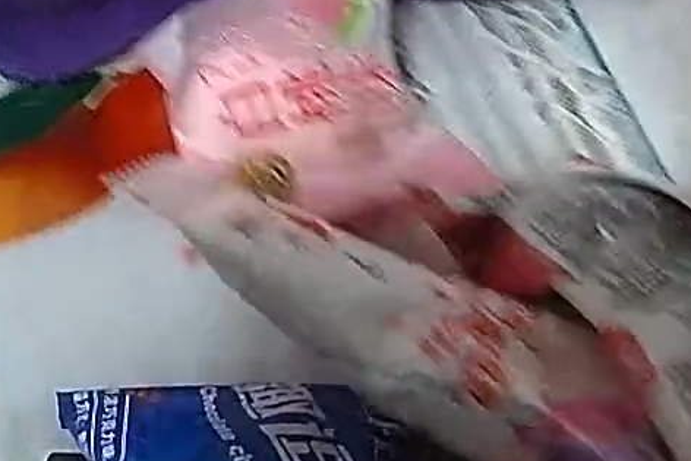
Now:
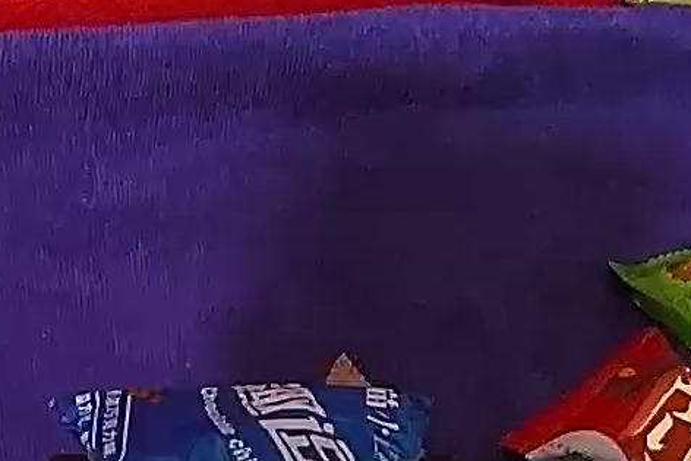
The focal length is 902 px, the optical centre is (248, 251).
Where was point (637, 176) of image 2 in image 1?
out of view
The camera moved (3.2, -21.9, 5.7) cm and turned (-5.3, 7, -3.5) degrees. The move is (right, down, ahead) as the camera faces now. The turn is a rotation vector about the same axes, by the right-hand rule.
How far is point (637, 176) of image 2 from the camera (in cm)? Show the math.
In image 1: out of view, so can't triangulate
Estimated depth ~ 24.8 cm
